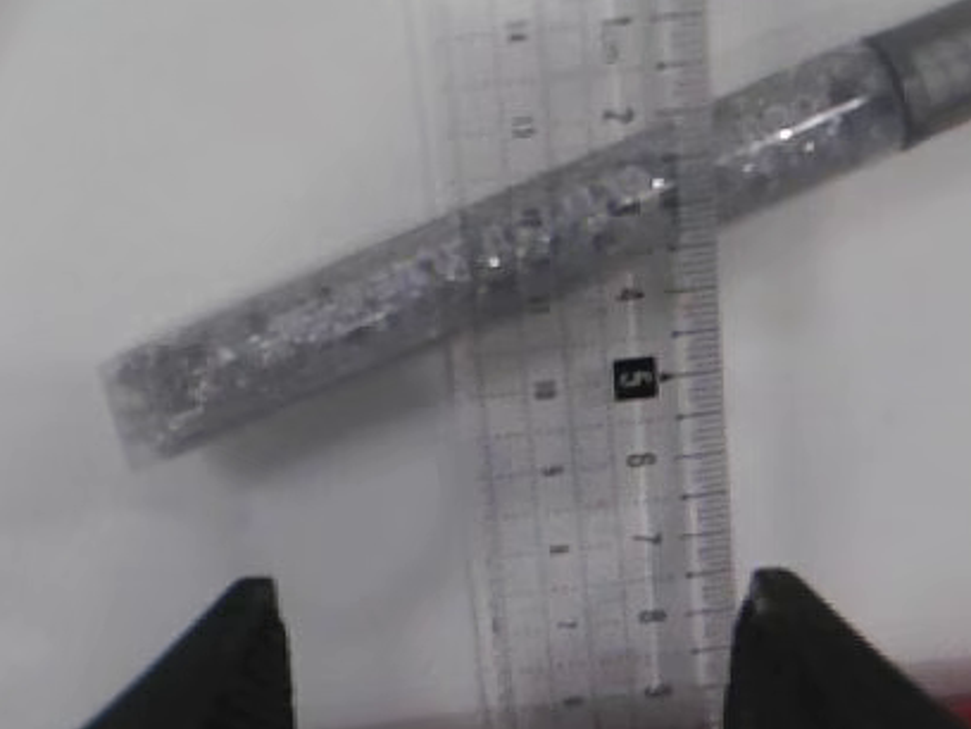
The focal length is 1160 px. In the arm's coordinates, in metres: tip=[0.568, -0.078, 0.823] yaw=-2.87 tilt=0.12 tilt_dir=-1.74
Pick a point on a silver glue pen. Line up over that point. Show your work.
Silver glue pen: pixel (370, 310)
Spot straight below the gripper: (494, 526)
Error right in the picture ≈ -0.013 m
Error up in the picture ≈ 0.027 m
Picture right, in the arm's axes = (cos(yaw), sin(yaw)) = (cos(-2.87), sin(-2.87)) = (-0.963, -0.268)
Picture up, in the arm's axes = (-sin(yaw), cos(yaw)) = (0.268, -0.963)
Move = error right * picture right + error up * picture up = -0.013 * (-0.963, -0.268) + 0.027 * (0.268, -0.963) = (0.020, -0.023) m
Target = tip + move = (0.568, -0.078) + (0.020, -0.023) = (0.588, -0.101) m
Distance to move = sqrt(0.020^2 + (-0.023)^2) = 0.030 m
Already lined up (within 0.02 m)? 0.030 >= 0.02, so no
